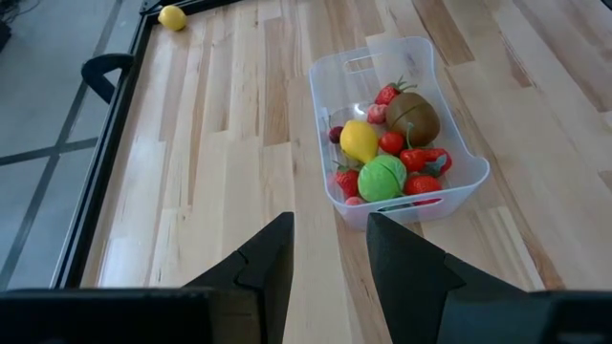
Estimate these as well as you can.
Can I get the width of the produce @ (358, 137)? about 4.0 centimeters
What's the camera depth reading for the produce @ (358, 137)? about 34.2 centimeters
